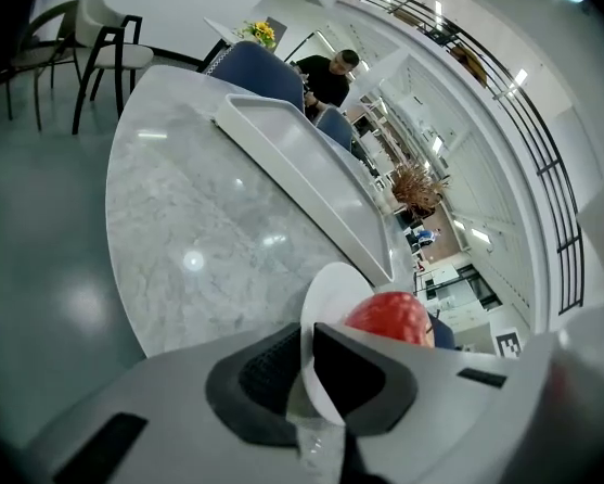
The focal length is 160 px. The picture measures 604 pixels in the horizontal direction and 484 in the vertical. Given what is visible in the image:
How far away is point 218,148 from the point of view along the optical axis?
156mm

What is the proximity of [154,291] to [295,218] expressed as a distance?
0.514 ft

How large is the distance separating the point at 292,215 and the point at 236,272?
0.338ft

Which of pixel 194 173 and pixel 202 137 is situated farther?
pixel 202 137

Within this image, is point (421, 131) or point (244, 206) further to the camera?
point (421, 131)

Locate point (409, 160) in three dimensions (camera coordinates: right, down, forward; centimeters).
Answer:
(162.1, -125.7, 208.4)

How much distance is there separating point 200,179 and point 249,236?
0.067 m

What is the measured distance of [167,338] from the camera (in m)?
0.069

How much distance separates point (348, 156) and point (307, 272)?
0.708 m

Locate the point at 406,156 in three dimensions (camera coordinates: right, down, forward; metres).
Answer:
(1.561, -1.298, 2.074)

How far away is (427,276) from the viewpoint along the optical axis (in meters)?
5.193

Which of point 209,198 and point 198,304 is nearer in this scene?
point 198,304

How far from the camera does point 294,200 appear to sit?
21.3cm

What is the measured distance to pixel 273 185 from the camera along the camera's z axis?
197 millimetres

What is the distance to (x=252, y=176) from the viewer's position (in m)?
0.175

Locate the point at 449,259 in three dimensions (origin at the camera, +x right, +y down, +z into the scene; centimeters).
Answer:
(543.5, 63.5, 480.6)

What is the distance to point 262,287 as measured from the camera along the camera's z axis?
0.128 metres

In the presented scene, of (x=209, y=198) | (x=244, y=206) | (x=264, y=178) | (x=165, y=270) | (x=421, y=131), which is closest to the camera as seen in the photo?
(x=165, y=270)

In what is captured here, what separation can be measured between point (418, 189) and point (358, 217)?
1.202 ft

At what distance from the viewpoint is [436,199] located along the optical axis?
18.87 inches

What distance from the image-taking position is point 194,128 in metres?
0.142

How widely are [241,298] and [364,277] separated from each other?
21.9 cm

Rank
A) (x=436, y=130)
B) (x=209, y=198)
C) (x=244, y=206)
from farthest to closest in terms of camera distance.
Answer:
(x=436, y=130) > (x=244, y=206) > (x=209, y=198)
